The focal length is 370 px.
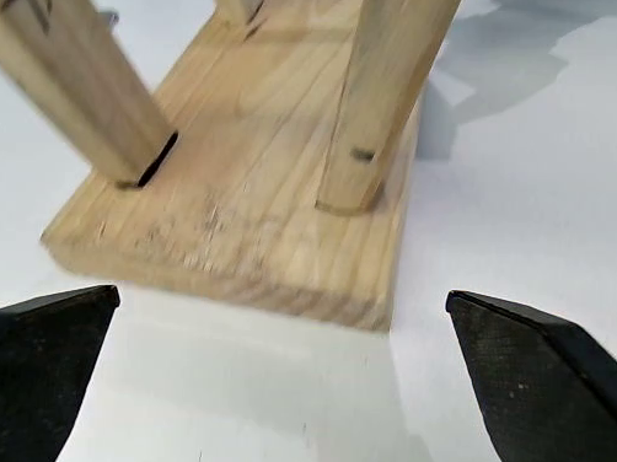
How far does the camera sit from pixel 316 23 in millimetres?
243

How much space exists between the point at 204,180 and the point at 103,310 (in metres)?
0.085

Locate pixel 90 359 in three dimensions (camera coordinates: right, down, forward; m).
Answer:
(-0.051, 0.030, 0.083)

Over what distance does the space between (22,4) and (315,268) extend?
0.383 feet

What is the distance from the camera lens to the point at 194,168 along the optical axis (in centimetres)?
16.9

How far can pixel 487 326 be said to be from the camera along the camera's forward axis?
0.081m

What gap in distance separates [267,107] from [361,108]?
0.091 metres

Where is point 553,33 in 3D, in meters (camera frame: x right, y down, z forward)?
(0.157, -0.126, 0.262)

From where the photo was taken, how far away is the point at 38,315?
0.067 m

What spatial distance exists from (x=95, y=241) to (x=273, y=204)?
7.3cm

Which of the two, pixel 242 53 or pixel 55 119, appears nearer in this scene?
pixel 55 119

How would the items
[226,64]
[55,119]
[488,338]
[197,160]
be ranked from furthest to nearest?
[226,64], [197,160], [55,119], [488,338]

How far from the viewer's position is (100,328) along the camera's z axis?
0.087m

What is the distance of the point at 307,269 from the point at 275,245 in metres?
0.016

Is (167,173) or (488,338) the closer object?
(488,338)

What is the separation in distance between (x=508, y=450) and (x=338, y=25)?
236 millimetres

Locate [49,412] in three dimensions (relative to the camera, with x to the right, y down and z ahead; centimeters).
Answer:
(-5.0, 3.5, 6.7)

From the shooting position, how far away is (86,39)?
132 mm

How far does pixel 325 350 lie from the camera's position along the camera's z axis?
0.439ft

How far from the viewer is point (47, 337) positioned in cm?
6.8

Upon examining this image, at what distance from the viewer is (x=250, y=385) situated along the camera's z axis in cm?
12.8

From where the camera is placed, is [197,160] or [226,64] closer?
[197,160]

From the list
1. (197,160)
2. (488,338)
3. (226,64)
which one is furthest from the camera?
(226,64)
